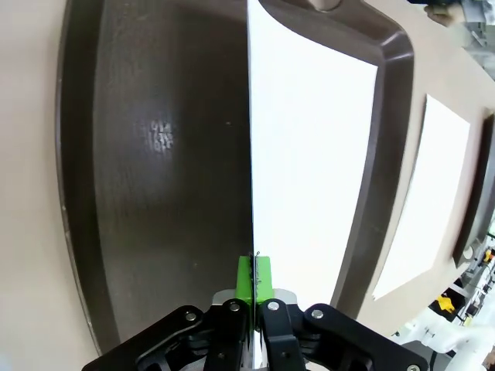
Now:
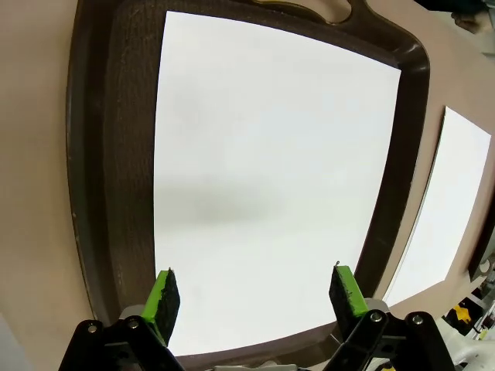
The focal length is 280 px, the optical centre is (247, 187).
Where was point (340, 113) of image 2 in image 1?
[331, 100]
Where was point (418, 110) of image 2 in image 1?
[404, 97]
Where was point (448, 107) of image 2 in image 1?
[429, 95]
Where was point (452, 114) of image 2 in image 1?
[434, 102]
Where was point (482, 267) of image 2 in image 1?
[466, 253]
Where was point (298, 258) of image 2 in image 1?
[294, 251]
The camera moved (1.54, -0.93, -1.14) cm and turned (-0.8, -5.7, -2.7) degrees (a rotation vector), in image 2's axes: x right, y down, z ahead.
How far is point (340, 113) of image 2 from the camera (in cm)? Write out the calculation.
Same point in image 1: (331, 100)
Lens distortion: too large to triangulate
Depth by eye ≈ 21.5 cm
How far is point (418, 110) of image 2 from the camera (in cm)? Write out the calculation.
Same point in image 1: (404, 97)
Lens distortion: too large to triangulate
Depth by eye ≈ 22.7 cm
